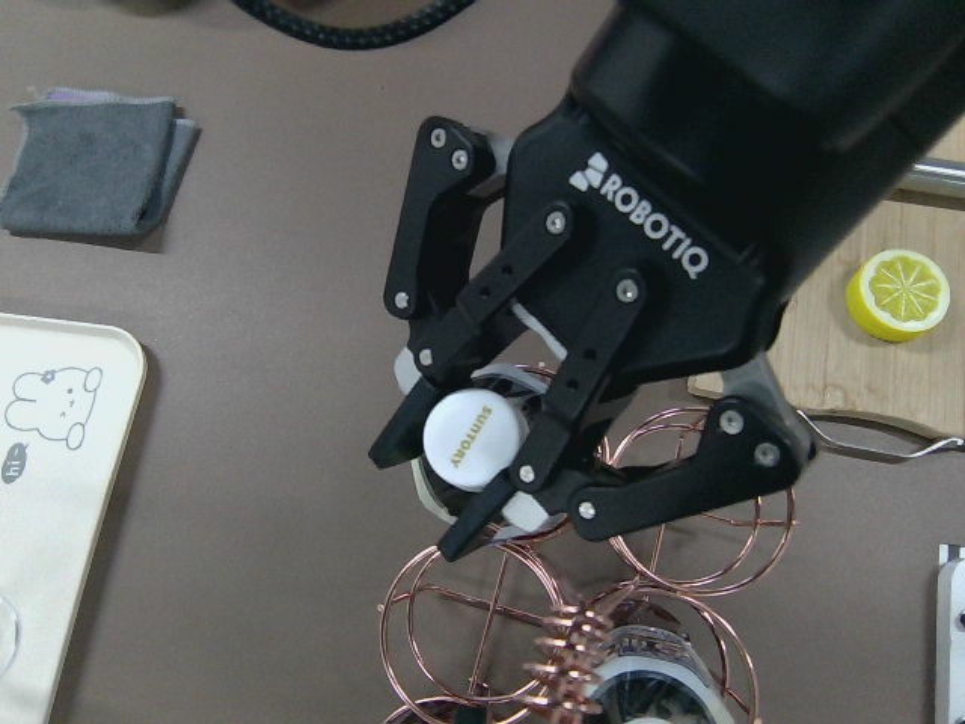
**Question:** Tell me if the white cap seen at [471, 438] would slide into a 2.4 inches opening without touching the sides. True or false?
**Answer:** True

**Question:** Report the depth value at the white cap seen at [471, 438]. In inches, please. Tell me briefly.
**Answer:** Somewhere near 8.2 inches.

